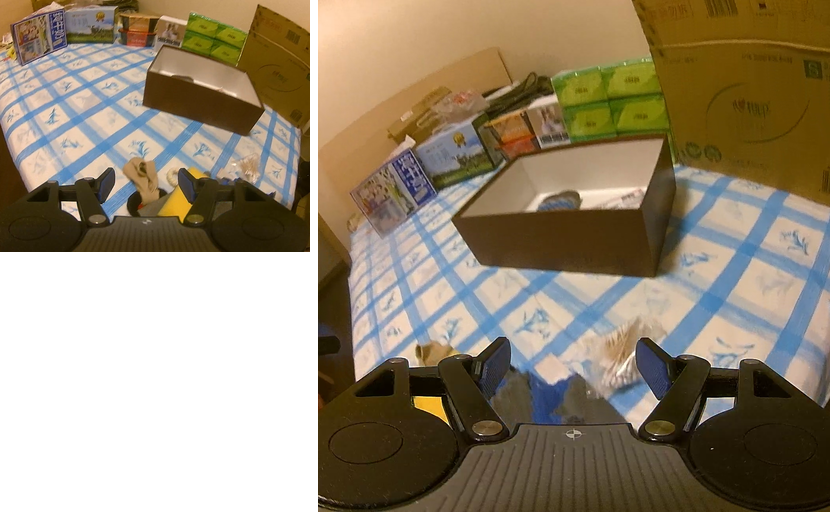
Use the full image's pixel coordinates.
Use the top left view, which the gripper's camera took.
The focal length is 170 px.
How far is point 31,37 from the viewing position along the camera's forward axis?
0.531m

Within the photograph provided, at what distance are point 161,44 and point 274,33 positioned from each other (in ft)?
1.724

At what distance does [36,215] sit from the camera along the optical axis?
50mm

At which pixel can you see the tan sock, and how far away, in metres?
(143, 176), 0.310 metres

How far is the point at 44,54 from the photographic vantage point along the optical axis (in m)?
0.647

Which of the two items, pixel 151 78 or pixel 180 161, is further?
pixel 151 78

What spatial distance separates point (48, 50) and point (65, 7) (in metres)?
0.542

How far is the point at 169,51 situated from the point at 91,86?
0.312 meters

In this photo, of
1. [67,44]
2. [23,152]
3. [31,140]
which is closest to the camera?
[23,152]

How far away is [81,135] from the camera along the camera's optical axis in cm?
38.1

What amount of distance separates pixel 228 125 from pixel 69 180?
437 mm

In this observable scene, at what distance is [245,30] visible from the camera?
0.917m

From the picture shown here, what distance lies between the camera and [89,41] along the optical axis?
30.52 inches

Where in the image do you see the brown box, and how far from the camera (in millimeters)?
(198, 104), 437 millimeters

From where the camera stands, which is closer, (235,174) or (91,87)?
(235,174)

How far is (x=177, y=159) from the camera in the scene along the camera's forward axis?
38.2cm

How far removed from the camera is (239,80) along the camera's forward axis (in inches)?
23.20

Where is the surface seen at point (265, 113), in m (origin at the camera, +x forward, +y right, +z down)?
(0.582, 0.461, -0.053)

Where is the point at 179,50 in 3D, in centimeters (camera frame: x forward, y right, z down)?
(57.3, 9.2, -27.9)
